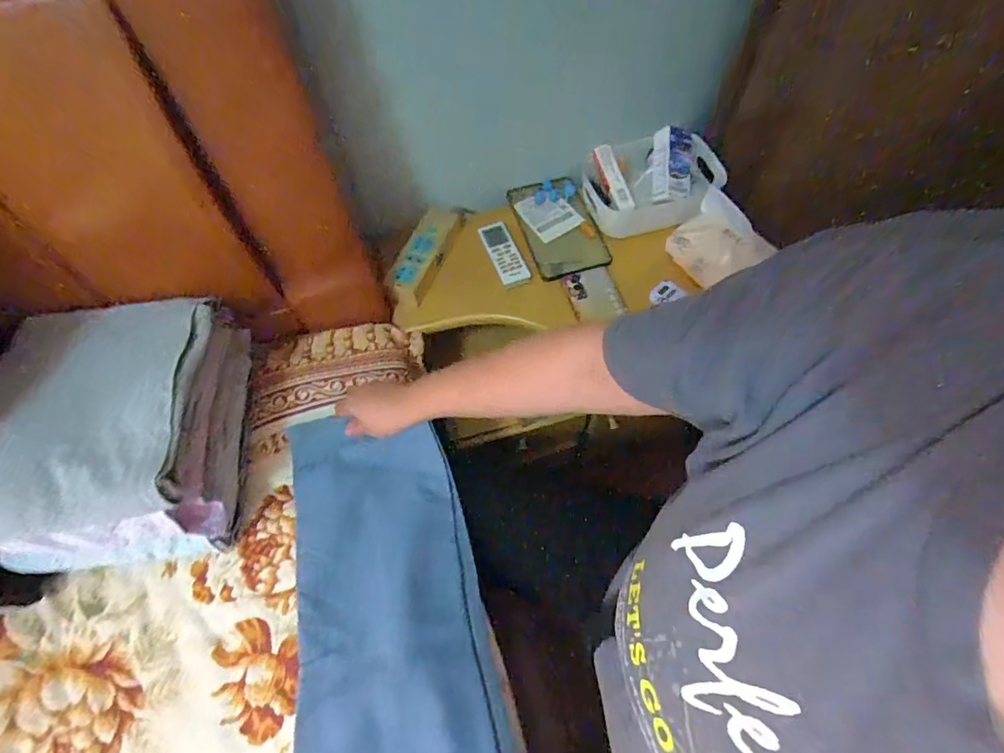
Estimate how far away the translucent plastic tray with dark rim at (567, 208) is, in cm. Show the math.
Edges: (540, 183), (579, 272)
Actual span across the line of sight ≈ 16.0 cm
Apparent span = √((579 − 540)² + (272 − 183)²) = 97 px
Focal length ≈ 490 px
Depth = focal length × actual span ÷ apparent span = 490 × 16.0 ÷ 97 = 80.8 cm
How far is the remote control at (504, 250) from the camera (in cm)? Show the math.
Edges: (489, 224), (519, 284)
Actual span across the line of sight ≈ 10.6 cm
Apparent span = √((519 − 489)² + (284 − 224)²) = 67 px
Depth = focal length × actual span ÷ apparent span = 490 × 10.6 ÷ 67 = 77.5 cm
